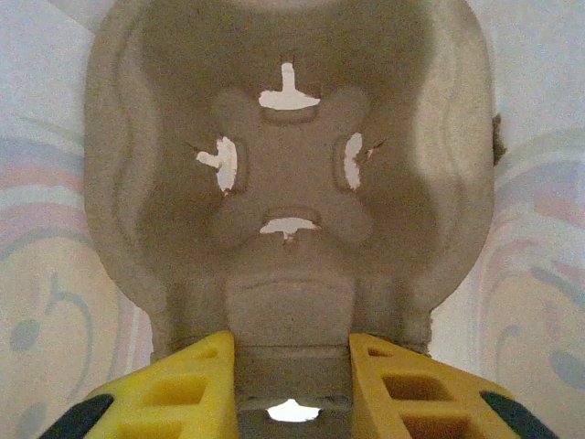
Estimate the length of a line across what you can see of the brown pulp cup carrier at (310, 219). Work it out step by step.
Actual size ~ 10.3 cm
Edge pixels: (89, 219), (490, 219)
Apparent size = 490 - 89 = 401 px
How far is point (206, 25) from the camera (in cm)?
10.5
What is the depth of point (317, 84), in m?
0.12
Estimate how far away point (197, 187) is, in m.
0.12
